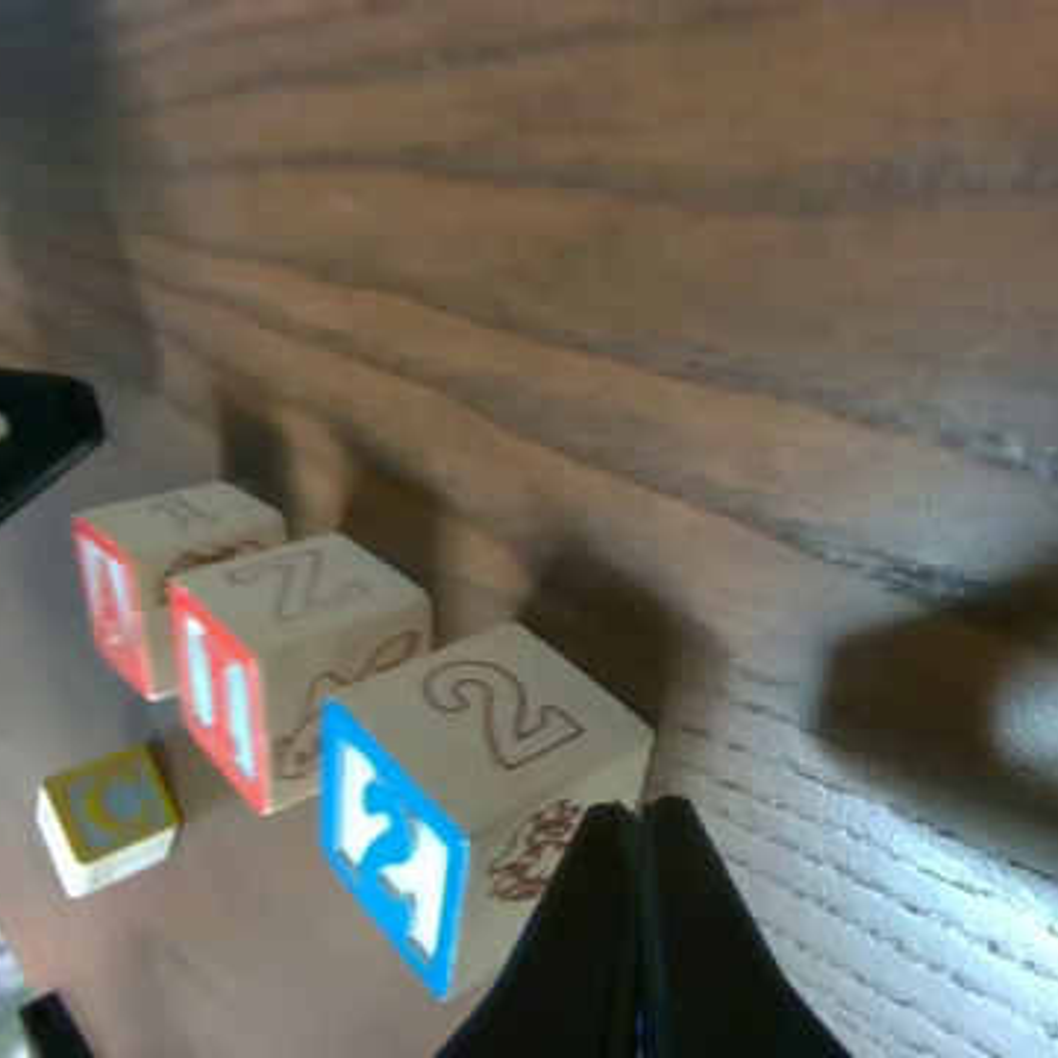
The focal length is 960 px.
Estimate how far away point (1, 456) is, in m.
0.203
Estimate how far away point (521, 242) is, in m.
0.117
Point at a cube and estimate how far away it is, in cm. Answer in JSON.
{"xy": [480, 739], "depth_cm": 11.4}
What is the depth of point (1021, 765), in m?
0.086
